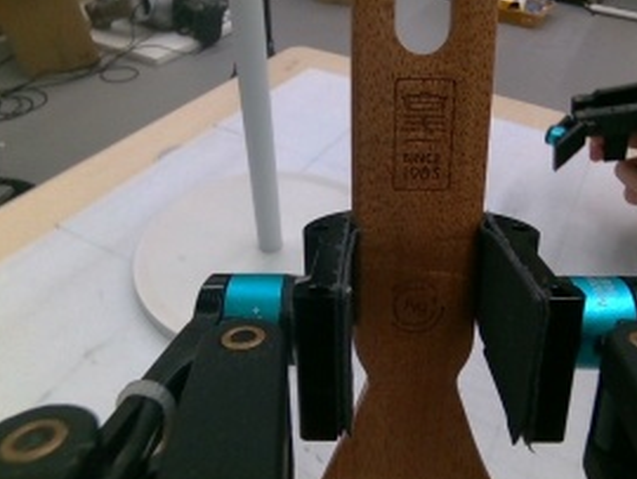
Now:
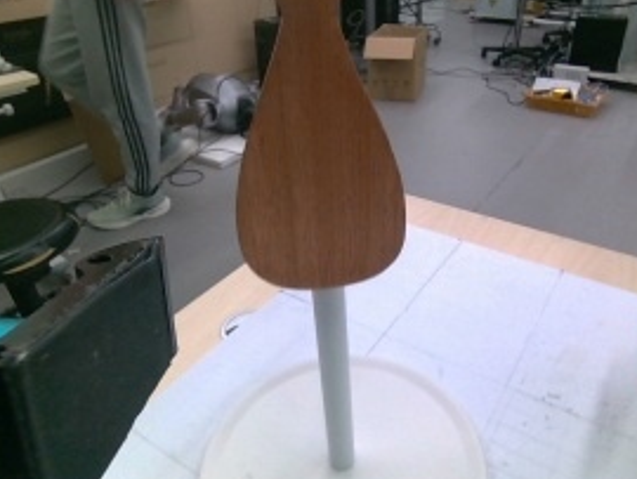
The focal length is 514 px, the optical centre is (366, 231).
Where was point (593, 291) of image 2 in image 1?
[513, 131]
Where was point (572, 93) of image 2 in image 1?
[519, 2]
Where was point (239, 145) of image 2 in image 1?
[176, 41]
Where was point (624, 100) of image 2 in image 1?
[569, 13]
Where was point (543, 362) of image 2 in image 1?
hidden
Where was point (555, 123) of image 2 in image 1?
[501, 32]
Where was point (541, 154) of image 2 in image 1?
hidden
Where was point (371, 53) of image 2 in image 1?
out of view
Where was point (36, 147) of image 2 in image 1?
out of view
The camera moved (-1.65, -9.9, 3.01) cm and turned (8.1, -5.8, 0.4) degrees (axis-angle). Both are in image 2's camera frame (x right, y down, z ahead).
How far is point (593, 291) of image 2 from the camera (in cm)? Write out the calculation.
Match in image 1: (513, 131)
Lens distortion: small
With the camera's turn undone = (513, 131) rotated by (-8.1, 5.8, -0.4) degrees = (568, 202)
Disparity in y = 202 - 291 = -89 px
Pixels from centre = 202 - 231 = -29 px
Depth = (focal length · move down - pixels from centre · move ahead) / disparity = (514 · (-9.9) - (-29) · 3.01) / (-89) = (-5088.6 - (-87.29)) / (-89) = -5001.31 / (-89) = 56.2 cm
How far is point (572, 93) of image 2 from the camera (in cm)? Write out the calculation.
Match in image 1: (519, 2)
Lens distortion: small
With the camera's turn undone = (519, 2) rotated by (-8.1, 5.8, -0.4) degrees = (567, 77)
Disparity in y = 77 - 93 = -16 px
Pixels from centre = 77 - 231 = -154 px
Depth = (focal length · move down - pixels from centre · move ahead) / disparity = (514 · (-9.9) - (-154) · 3.01) / (-16) = (-5088.6 - (-463.54)) / (-16) = -4625.06 / (-16) = 289.1 cm
